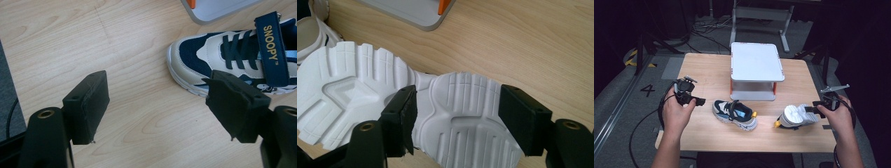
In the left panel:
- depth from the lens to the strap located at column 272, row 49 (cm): 16.5
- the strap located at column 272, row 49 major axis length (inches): 3.3
